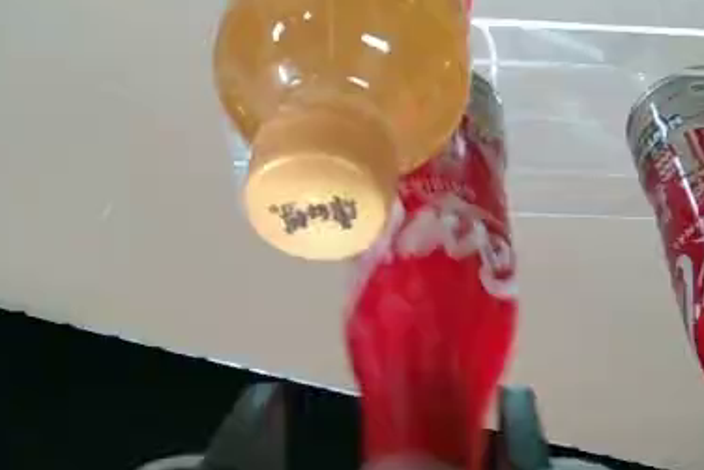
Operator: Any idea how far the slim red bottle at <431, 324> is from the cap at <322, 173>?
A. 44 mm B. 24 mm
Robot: A.
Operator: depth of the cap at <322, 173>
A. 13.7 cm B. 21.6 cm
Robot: A.
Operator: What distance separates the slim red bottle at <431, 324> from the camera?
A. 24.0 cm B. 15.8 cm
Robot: B.
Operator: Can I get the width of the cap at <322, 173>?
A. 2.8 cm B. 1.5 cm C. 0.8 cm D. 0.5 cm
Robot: A.
